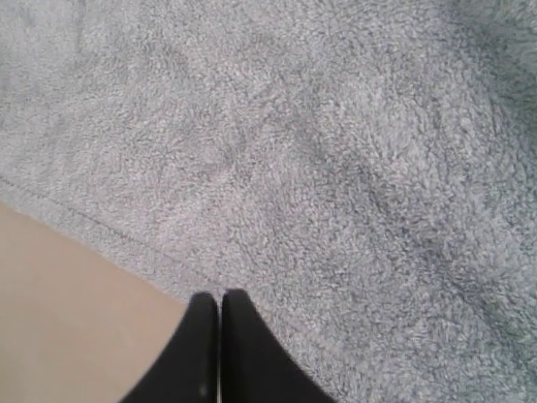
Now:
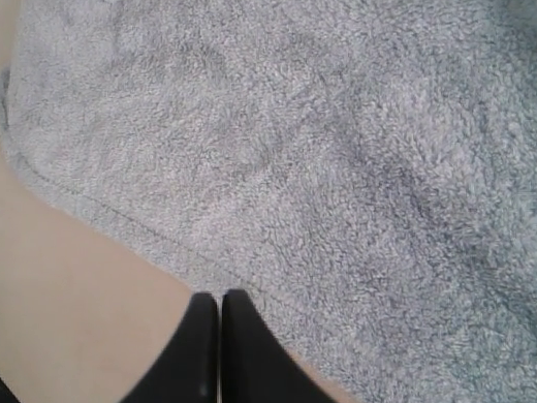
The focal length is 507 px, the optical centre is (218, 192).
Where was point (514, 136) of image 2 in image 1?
[466, 132]
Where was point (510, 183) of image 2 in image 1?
[463, 177]
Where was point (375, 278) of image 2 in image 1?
[337, 274]
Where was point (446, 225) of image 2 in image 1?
[403, 220]
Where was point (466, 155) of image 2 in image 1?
[420, 151]
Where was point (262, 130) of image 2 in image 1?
[226, 130]
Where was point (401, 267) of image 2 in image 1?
[361, 262]
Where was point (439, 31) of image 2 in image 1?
[393, 30]
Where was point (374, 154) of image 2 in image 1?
[333, 152]
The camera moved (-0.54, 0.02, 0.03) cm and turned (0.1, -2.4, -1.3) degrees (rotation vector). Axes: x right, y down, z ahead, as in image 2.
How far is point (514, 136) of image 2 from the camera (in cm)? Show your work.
Match in image 1: (466, 132)
Lens distortion: small
With the camera's turn undone = (466, 132) rotated by (-0.1, 2.4, 1.3) degrees = (494, 138)
Parallax in x = 494 − 514 = -20 px
Pixels from centre = 494 − 218 = 276 px
Depth = (focal length × move right − pixels from centre × move ahead) / parallax = (507 × (-0.54) − 276 × 0.03) / (-20) = (-273.78 − 8.28) / (-20) = -282.06 / (-20) = 14.1 cm
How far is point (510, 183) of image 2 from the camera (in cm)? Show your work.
Match in image 1: (463, 177)
Lens distortion: small
With the camera's turn undone = (463, 177) rotated by (-0.1, 2.4, 1.3) degrees = (490, 183)
Parallax in x = 490 − 510 = -20 px
Pixels from centre = 490 − 218 = 272 px
Depth = (focal length × move right − pixels from centre × move ahead) / parallax = (507 × (-0.54) − 272 × 0.03) / (-20) = (-273.78 − 8.16) / (-20) = -281.94 / (-20) = 14.1 cm
